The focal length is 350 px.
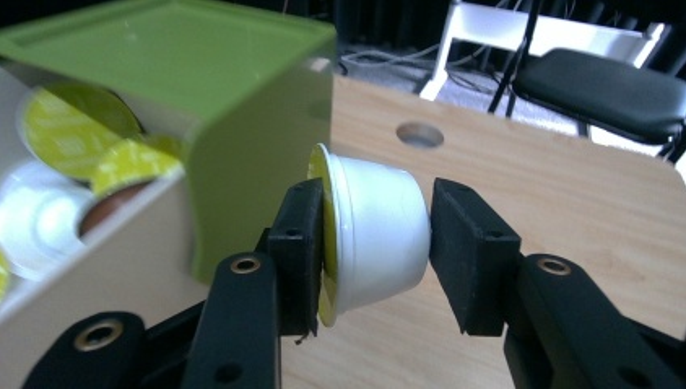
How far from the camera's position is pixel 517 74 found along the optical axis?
35.75 inches

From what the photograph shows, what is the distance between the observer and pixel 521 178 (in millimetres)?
330

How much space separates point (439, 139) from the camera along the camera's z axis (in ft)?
1.211

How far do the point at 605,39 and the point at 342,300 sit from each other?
178.8 cm

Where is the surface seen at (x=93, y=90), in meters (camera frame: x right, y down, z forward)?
(-0.138, -0.058, 0.194)

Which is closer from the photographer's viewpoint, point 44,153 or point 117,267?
point 117,267

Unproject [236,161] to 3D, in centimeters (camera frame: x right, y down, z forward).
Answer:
(-4.7, -1.4, 15.7)

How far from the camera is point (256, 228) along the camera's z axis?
196mm

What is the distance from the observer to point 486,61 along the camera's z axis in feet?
6.295

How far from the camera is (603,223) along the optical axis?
29.2cm

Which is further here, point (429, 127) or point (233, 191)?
point (429, 127)

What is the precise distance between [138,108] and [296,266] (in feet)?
0.599

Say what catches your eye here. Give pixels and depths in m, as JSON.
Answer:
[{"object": "white coffee capsule", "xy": [373, 236], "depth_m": 0.088}]

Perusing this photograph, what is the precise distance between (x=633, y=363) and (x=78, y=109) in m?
0.237

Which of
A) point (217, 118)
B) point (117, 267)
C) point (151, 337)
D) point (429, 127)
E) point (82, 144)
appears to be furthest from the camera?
point (429, 127)

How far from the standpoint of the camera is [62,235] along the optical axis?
6.49 inches

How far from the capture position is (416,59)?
2048 millimetres

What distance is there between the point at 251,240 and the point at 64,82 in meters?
0.130
